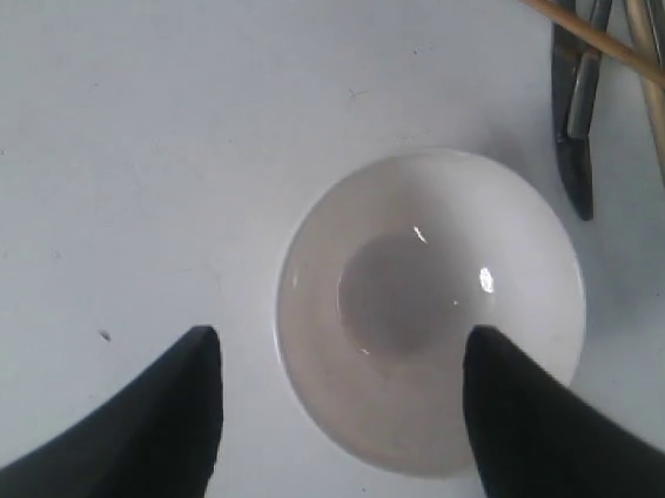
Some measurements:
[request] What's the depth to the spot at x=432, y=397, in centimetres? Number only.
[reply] 24.0
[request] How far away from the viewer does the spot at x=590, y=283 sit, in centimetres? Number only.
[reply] 27.0
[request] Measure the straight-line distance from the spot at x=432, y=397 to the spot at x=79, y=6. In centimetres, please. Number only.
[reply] 21.4
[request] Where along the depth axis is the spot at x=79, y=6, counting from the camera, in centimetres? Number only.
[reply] 23.3
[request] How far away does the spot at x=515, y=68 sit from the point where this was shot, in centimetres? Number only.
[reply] 27.2
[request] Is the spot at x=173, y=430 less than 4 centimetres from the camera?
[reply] no
